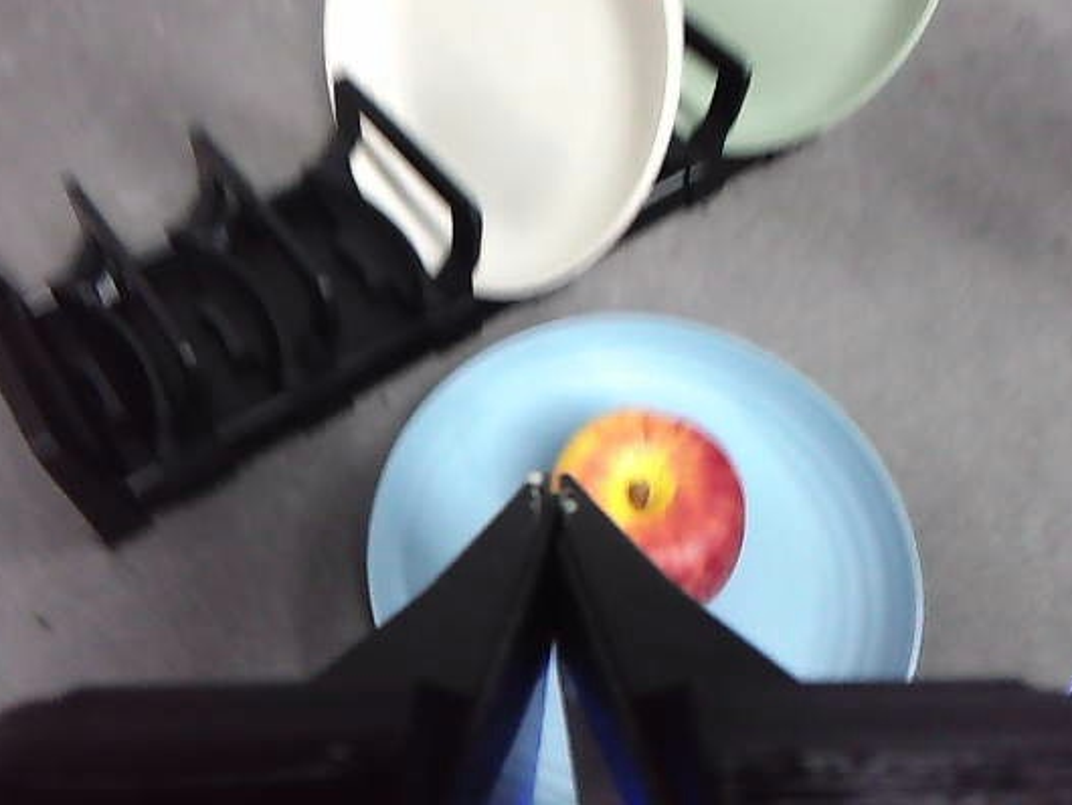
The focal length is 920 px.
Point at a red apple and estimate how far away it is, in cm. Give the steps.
Pixel: (650, 470)
Edge pixels: (593, 421), (739, 551)
Apparent size = √((739 − 593)² + (551 − 421)²) = 195 px
True size ≈ 6.4 cm
Depth = focal length × true size ÷ apparent size = 920 × 6.4 ÷ 195 = 30.2 cm
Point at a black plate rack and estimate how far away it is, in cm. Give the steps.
Pixel: (179, 344)
Edge pixels: (3, 391), (435, 166)
Apparent size = √((435 − 3)² + (391 − 166)²) = 487 px
True size ≈ 17.6 cm
Depth = focal length × true size ÷ apparent size = 920 × 17.6 ÷ 487 = 33.2 cm
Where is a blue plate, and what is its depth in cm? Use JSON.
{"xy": [822, 591], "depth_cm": 35.2}
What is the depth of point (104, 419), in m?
0.354
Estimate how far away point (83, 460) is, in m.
0.314
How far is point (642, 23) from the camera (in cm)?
33.7
